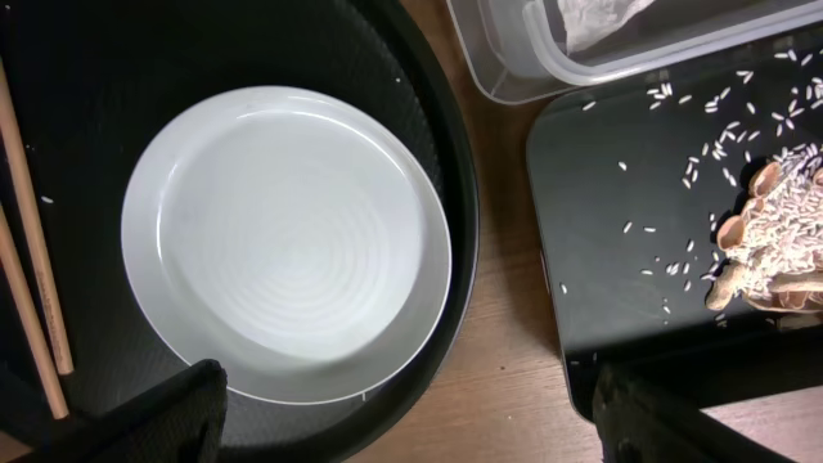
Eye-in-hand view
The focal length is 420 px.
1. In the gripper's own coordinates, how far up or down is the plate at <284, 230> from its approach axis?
down 0.033 m
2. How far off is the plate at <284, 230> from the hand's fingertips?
0.175 m
